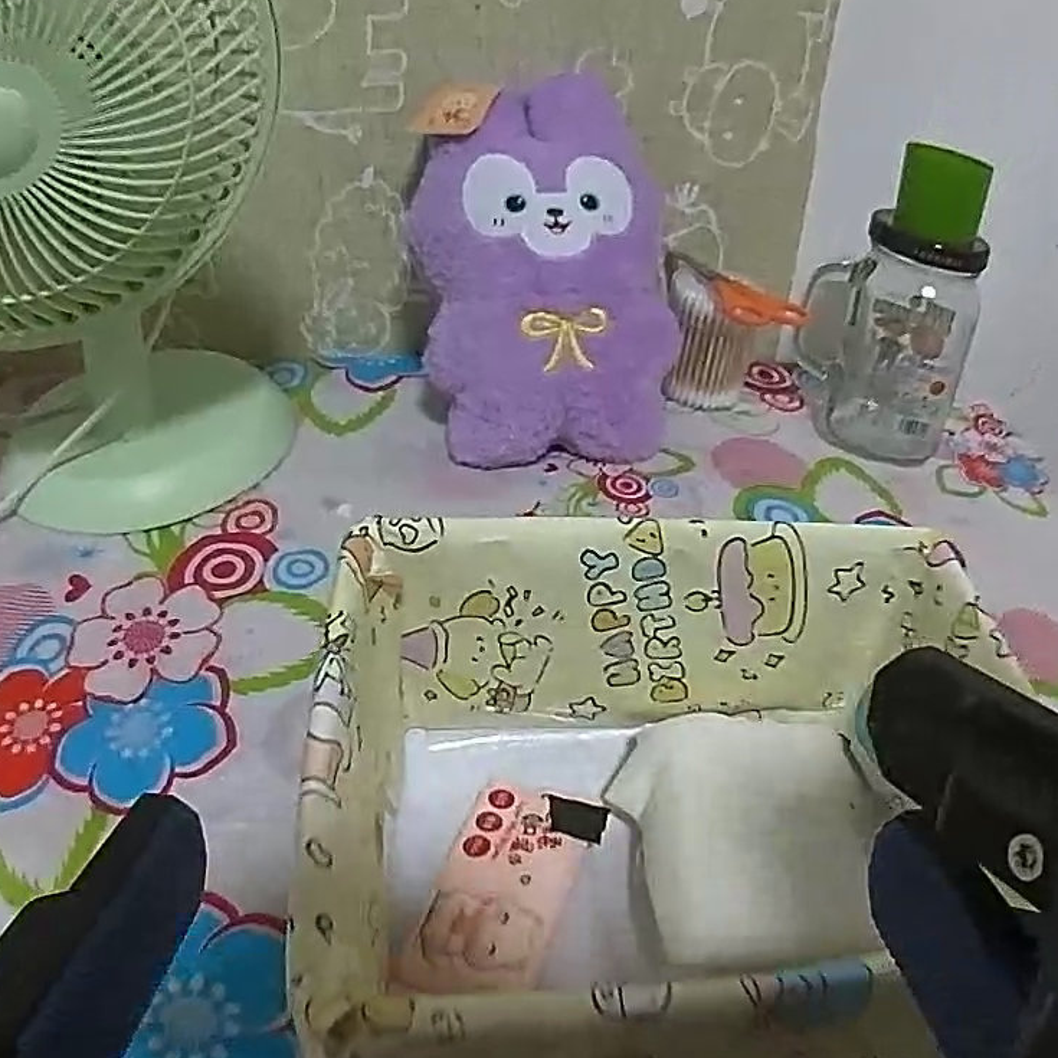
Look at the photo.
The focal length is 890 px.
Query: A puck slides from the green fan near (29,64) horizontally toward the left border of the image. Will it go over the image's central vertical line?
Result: no
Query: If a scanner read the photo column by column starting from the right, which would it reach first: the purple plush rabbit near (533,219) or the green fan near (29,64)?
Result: the purple plush rabbit
